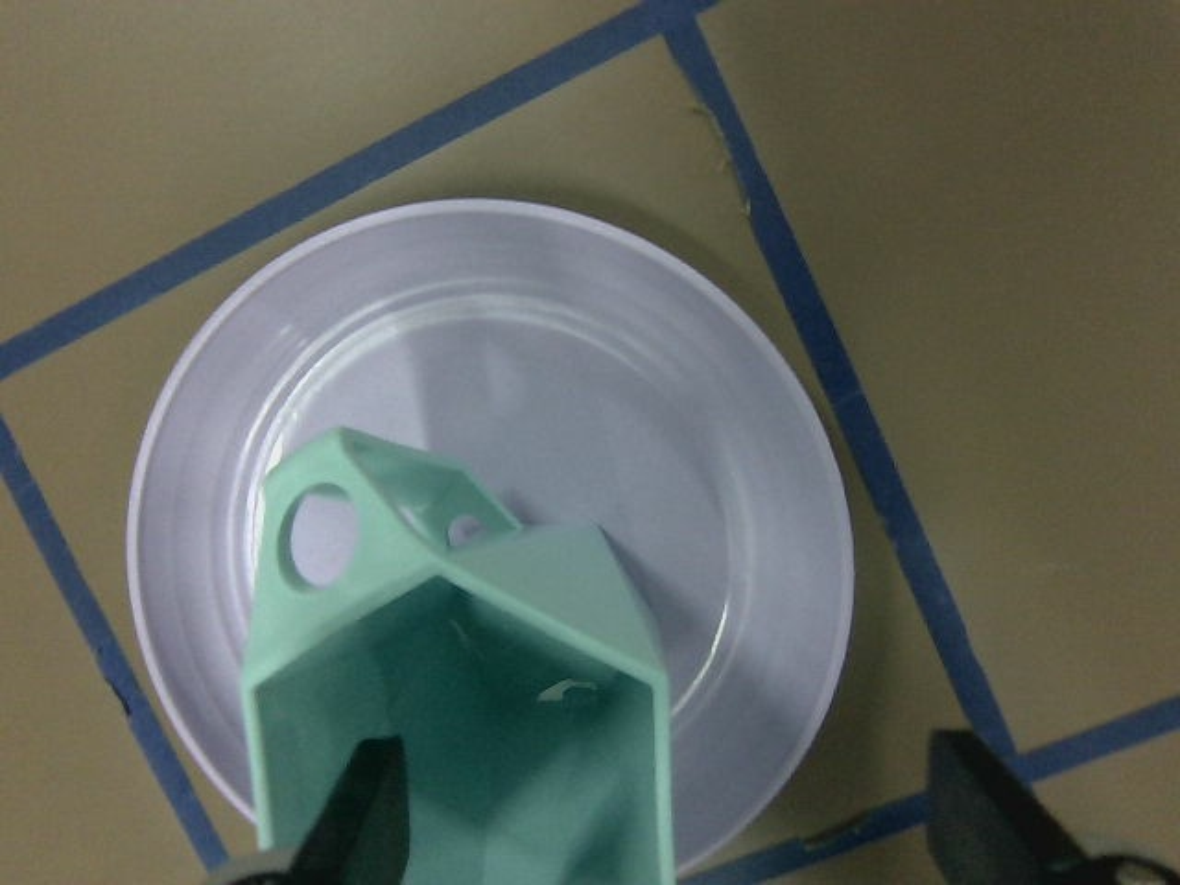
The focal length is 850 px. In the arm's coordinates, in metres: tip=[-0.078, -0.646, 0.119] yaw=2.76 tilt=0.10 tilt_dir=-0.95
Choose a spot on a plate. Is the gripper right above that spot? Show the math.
Plate: pixel (526, 342)
Where the gripper would land: (667, 625)
Offset right in the picture ≈ -0.039 m
Offset up in the picture ≈ 0.084 m
Picture right, in the arm's axes = (cos(yaw), sin(yaw)) = (cos(2.76), sin(2.76)) = (-0.928, 0.372)
Picture up, in the arm's axes = (-sin(yaw), cos(yaw)) = (-0.372, -0.928)
Move = offset right * picture right + offset up * picture up = -0.039 * (-0.928, 0.372) + 0.084 * (-0.372, -0.928) = (0.005, -0.092) m
Target = tip + move = (-0.078, -0.646) + (0.005, -0.092) = (-0.073, -0.738) m
Length of the move = sqrt(0.005^2 + (-0.092)^2) = 0.092 m
Lined up (within 0.02 m)? 0.092 >= 0.02, so no
